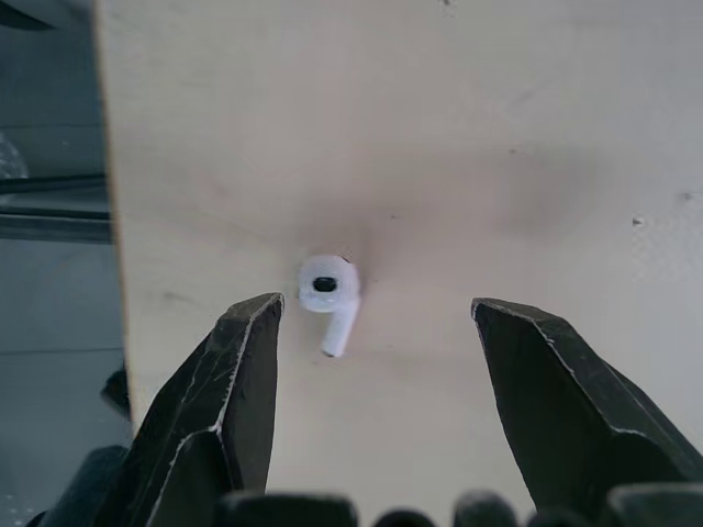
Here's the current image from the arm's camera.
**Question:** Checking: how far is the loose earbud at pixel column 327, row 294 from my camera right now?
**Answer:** about 113 mm

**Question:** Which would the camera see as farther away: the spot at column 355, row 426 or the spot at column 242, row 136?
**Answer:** the spot at column 355, row 426

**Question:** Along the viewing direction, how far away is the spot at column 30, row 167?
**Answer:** about 766 mm

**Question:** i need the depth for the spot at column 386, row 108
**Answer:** about 98 mm

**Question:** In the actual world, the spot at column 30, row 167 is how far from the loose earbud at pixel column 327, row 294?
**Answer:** about 893 mm

